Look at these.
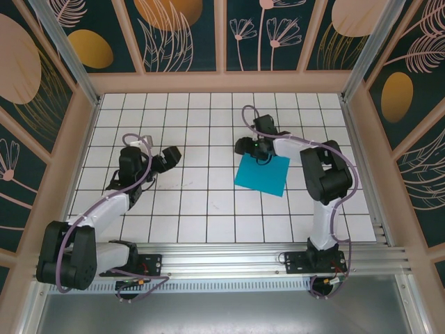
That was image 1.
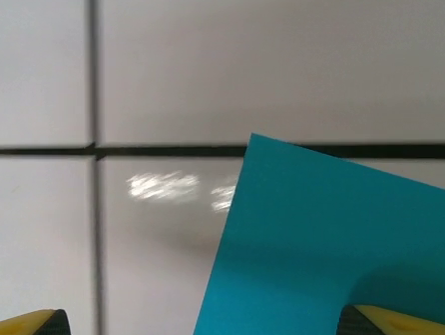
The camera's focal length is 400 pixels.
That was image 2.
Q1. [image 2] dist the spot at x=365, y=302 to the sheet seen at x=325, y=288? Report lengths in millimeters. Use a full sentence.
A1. The spot at x=365, y=302 and the sheet seen at x=325, y=288 sit about 9 mm from each other.

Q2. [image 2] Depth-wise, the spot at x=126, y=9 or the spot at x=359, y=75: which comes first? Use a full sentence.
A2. Of the spot at x=126, y=9 and the spot at x=359, y=75, the lower depth value goes to the spot at x=359, y=75.

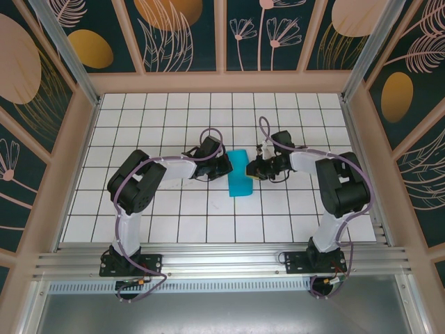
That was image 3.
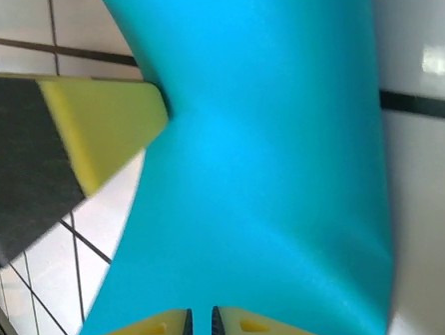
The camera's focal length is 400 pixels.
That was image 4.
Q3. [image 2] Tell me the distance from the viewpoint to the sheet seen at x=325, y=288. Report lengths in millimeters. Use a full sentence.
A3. Seen from the camera, the sheet seen at x=325, y=288 lies at a depth of 96 mm.

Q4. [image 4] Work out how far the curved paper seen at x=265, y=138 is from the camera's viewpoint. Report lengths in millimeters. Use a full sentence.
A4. Seen from the camera, the curved paper seen at x=265, y=138 lies at a depth of 104 mm.

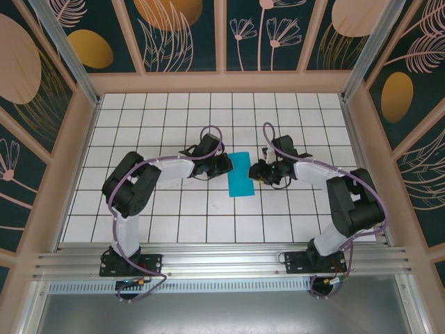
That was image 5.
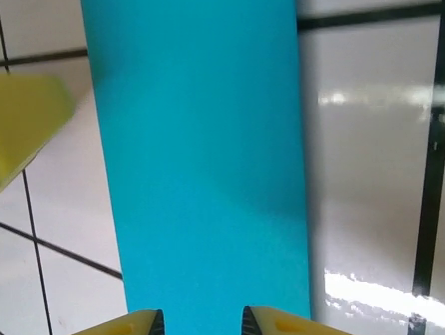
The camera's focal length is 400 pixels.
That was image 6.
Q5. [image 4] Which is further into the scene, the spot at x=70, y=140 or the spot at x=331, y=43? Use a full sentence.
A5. For the spot at x=70, y=140 versus the spot at x=331, y=43, the deeper object is the spot at x=70, y=140.

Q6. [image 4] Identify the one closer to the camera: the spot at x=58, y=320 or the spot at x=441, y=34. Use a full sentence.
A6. Between the spot at x=58, y=320 and the spot at x=441, y=34, the one closer to the camera is the spot at x=441, y=34.

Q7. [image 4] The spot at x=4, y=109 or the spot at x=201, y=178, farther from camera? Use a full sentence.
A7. Of the spot at x=4, y=109 and the spot at x=201, y=178, the one with the larger depth is the spot at x=201, y=178.

